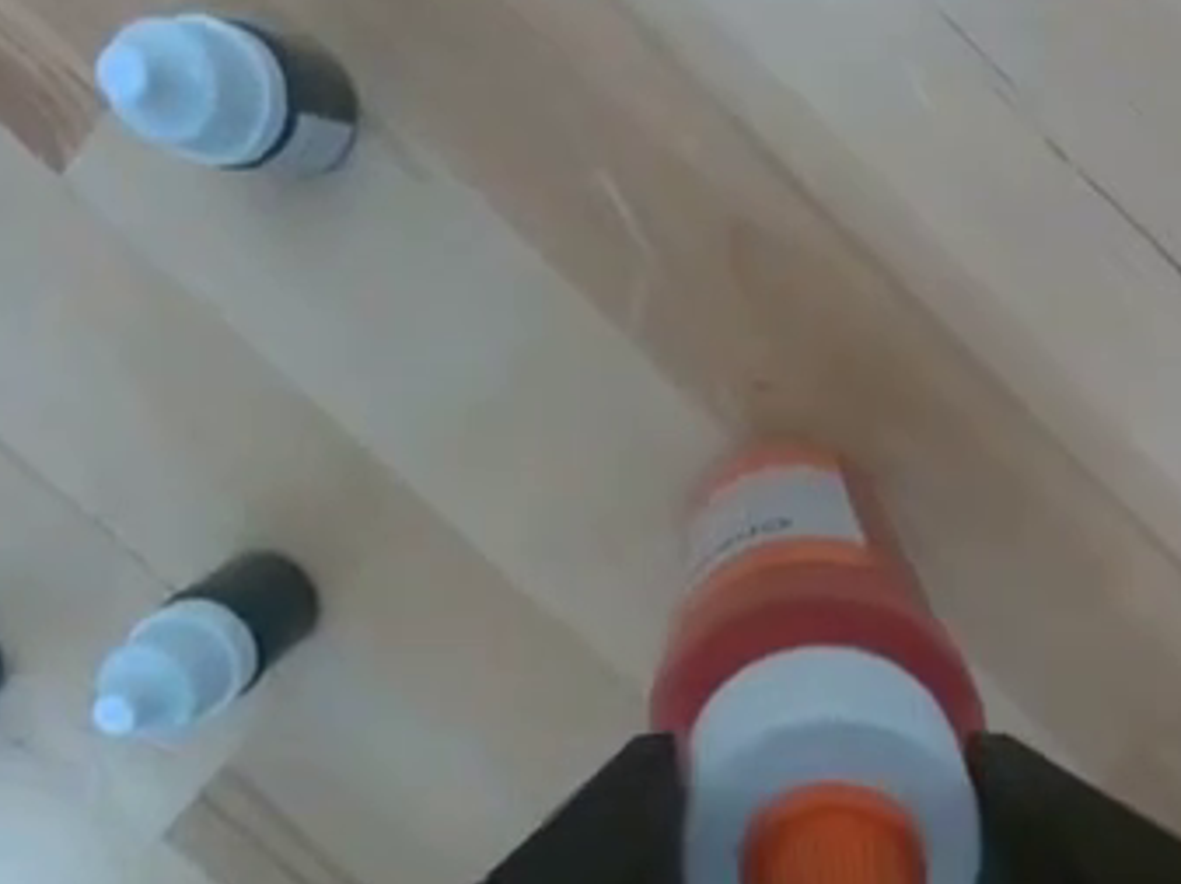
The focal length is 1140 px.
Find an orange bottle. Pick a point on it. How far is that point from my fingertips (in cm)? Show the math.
Where the fingertips would meet: at (824, 774), depth ≈ 10.9 cm
Orange bottle: at (815, 686), depth ≈ 9.8 cm
Forward = object depth - fingertip depth = 9.8 - 10.9 = -1.1 cm
Right of the fingertips ≈ -0.2 cm
Down from the fingertips ≈ -0.9 cm
Straight-line distance = √(forward² + right² + down²) = √((-1.1)² + (-0.2)² + (-0.9)²) = 1.4 cm
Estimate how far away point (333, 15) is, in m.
0.17
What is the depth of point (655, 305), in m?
0.18
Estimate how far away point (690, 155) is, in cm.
17.0
